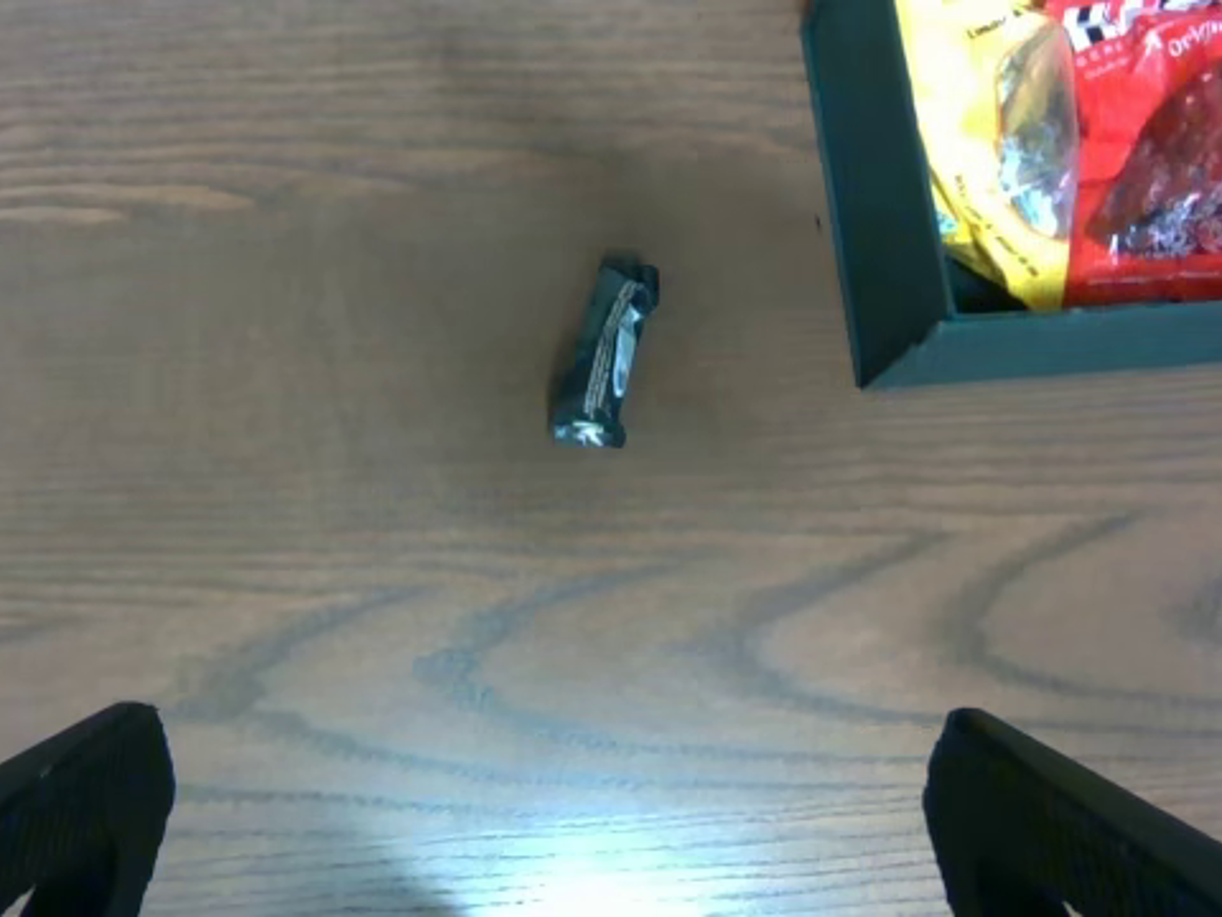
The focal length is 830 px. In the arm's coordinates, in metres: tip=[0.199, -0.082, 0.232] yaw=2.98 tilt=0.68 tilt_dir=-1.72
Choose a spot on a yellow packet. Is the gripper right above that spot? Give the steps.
Yellow packet: at (983, 47)
Where the gripper would land: (541, 679)
Gap right in the picture ≈ 0.166 m
Gap up in the picture ≈ 0.237 m
Picture right, in the arm's axes = (cos(yaw), sin(yaw)) = (cos(2.98), sin(2.98)) = (-0.987, 0.161)
Picture up, in the arm's axes = (-sin(yaw), cos(yaw)) = (-0.161, -0.987)
Move = gap right · picture right + gap up · picture up = 0.166 · (-0.987, 0.161) + 0.237 · (-0.161, -0.987) = (-0.202, -0.207) m
Target = tip + move = (0.199, -0.082) + (-0.202, -0.207) = (-0.003, -0.289) m
Distance to move = √((-0.202)² + (-0.207)²) = 0.289 m
Lined up (within 0.02 m)? 0.289 ≥ 0.02, so no
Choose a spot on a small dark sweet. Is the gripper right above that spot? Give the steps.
Small dark sweet: at (589, 403)
Where the gripper would land: (541, 679)
Gap right in the picture ≈ 0.019 m
Gap up in the picture ≈ 0.108 m
Picture right, in the arm's axes = (cos(yaw), sin(yaw)) = (cos(2.98), sin(2.98)) = (-0.987, 0.161)
Picture up, in the arm's axes = (-sin(yaw), cos(yaw)) = (-0.161, -0.987)
Move = gap right · picture right + gap up · picture up = 0.019 · (-0.987, 0.161) + 0.108 · (-0.161, -0.987) = (-0.036, -0.104) m
Target = tip + move = (0.199, -0.082) + (-0.036, -0.104) = (0.163, -0.186) m
Distance to move = √((-0.036)² + (-0.104)²) = 0.110 m
Lined up (within 0.02 m)? 0.110 ≥ 0.02, so no
